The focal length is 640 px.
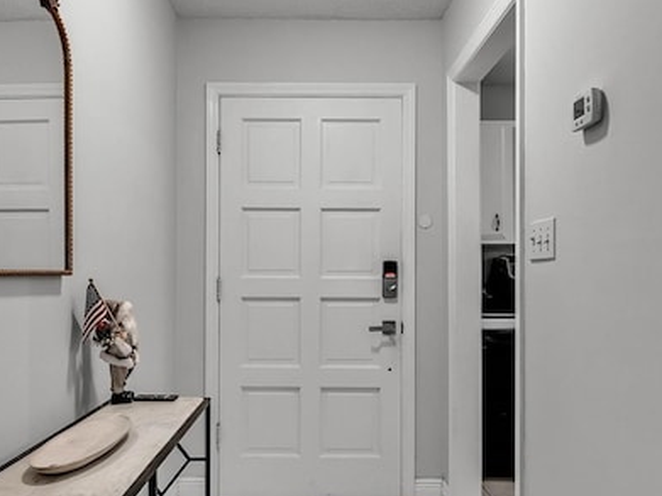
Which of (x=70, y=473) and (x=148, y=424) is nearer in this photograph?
(x=70, y=473)

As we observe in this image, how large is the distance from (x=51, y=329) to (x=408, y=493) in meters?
2.19

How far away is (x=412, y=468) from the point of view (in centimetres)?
324

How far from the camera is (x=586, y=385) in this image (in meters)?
1.57

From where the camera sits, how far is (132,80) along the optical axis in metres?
2.48

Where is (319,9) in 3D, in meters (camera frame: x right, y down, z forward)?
(-0.06, -1.18, 3.21)

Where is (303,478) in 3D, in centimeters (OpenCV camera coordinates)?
(-14, 119, 325)

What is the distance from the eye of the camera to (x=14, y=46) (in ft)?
4.77

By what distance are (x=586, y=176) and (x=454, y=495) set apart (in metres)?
1.96

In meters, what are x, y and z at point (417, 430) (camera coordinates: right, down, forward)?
(0.44, 0.94, 3.26)

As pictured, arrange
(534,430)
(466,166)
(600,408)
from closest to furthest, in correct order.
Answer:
(600,408) < (534,430) < (466,166)

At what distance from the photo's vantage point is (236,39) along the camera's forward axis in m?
3.32

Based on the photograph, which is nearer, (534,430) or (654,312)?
(654,312)

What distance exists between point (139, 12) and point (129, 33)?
193 mm

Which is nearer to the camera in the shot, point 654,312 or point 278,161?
point 654,312

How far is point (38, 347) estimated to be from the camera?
159 cm

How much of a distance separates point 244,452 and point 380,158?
1.68 metres

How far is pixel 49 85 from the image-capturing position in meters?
1.66

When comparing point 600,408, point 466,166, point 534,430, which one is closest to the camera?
point 600,408

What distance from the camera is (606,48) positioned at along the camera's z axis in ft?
4.88

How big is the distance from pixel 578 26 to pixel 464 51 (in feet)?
4.08

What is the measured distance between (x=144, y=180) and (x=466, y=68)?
59.6 inches

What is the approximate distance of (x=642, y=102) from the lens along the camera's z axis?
1327 millimetres
